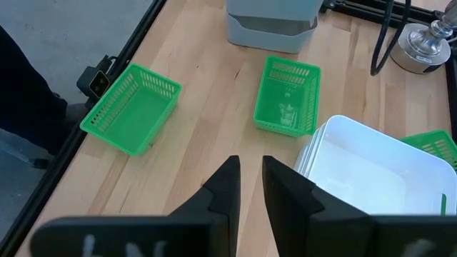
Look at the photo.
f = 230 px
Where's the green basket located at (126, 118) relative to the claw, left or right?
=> Left.
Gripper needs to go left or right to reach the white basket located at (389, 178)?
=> Right.
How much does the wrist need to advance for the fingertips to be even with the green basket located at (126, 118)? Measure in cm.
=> 34.0 centimeters.
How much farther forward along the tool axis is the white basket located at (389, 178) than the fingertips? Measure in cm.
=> 26.1 centimeters.
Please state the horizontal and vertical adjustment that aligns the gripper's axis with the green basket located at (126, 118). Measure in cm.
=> Left 21.3 centimeters, down 8.8 centimeters.
